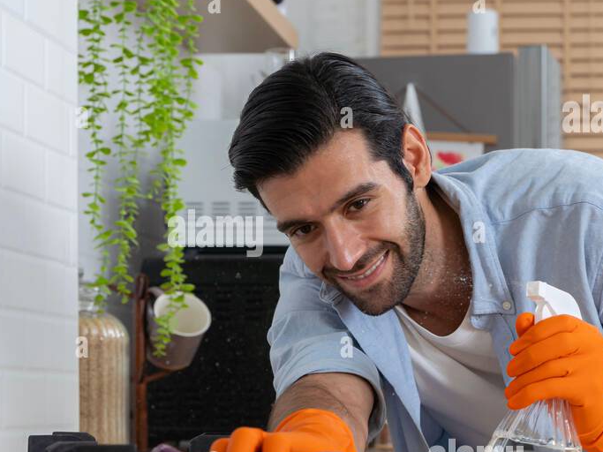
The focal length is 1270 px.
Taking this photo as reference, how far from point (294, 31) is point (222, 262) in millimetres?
920

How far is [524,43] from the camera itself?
4580 mm

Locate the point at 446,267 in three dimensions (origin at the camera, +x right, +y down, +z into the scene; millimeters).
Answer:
(184, 54, 1634)

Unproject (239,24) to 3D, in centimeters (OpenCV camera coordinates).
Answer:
(-15, -48, 302)

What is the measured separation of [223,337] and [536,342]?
1.44 metres

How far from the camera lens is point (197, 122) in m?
2.98

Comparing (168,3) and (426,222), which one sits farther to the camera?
(168,3)

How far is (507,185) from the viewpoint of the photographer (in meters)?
1.60

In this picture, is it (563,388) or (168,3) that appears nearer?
(563,388)

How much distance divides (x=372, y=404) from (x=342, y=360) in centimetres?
8

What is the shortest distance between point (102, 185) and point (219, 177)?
1.29 ft

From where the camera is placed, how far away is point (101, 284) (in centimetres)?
221

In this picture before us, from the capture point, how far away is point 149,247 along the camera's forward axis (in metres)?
2.91

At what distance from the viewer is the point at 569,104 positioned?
177 inches

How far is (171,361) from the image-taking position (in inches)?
96.4

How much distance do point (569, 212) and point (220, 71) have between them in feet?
7.64

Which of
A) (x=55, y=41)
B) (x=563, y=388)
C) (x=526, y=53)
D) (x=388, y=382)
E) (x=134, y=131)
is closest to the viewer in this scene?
(x=563, y=388)

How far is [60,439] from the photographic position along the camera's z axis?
132 cm

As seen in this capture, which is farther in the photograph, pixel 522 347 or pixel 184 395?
pixel 184 395

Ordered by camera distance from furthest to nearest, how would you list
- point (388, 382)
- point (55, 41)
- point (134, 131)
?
point (134, 131) → point (55, 41) → point (388, 382)

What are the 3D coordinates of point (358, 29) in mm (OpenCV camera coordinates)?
(207, -714, 4680)

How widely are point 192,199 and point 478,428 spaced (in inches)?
54.8

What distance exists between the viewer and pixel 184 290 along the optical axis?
243 centimetres
